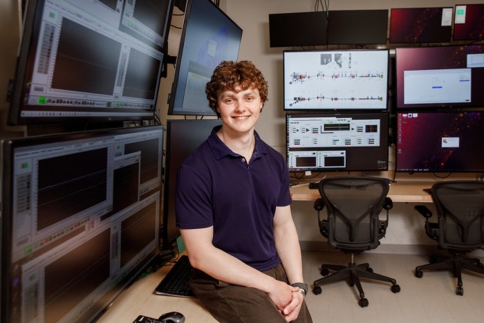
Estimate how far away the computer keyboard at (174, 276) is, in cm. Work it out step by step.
Edges: (182, 255), (182, 297)
True size ≈ 15.7 cm
Size in the image = 297 − 255 = 42 px
Focal length ≈ 360 px
Depth = focal length × true size / size in the image = 360 × 15.7 / 42 = 134.6 cm
